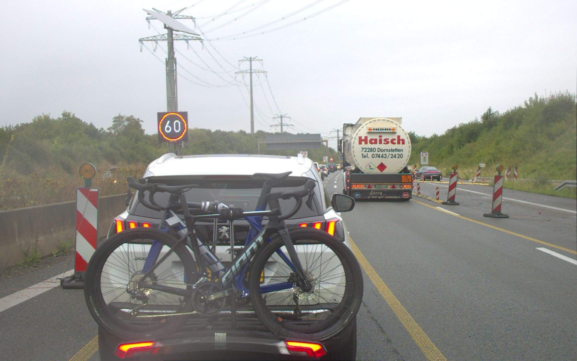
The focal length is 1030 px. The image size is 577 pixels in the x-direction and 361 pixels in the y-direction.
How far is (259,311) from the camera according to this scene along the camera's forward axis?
6358mm

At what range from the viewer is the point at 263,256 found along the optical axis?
6018 mm

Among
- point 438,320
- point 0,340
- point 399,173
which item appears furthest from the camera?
point 399,173

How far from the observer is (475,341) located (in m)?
8.83

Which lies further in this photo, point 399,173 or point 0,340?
point 399,173

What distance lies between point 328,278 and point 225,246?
711 mm

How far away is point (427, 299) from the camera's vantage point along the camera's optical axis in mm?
11500

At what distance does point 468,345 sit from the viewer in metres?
8.66

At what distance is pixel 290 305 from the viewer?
21.7 feet

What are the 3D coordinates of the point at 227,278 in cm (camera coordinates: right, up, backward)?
(-36, -62, -629)

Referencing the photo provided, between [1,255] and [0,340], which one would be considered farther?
[1,255]

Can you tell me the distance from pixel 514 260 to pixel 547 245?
3.42 meters

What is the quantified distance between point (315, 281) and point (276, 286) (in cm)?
33

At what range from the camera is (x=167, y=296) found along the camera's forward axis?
6115mm

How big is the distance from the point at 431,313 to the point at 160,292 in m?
4.95

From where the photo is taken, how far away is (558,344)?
875cm

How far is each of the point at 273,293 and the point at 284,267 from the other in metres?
0.36

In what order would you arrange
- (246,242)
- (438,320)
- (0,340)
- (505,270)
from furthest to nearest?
1. (505,270)
2. (438,320)
3. (0,340)
4. (246,242)

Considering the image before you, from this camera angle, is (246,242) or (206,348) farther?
(246,242)

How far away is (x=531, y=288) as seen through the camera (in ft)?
41.4

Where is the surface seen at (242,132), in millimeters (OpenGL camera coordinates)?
(-256, 255, -6016)

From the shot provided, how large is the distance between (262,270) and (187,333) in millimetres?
592

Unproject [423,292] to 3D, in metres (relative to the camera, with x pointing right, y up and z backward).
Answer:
(1.61, -1.35, -12.13)
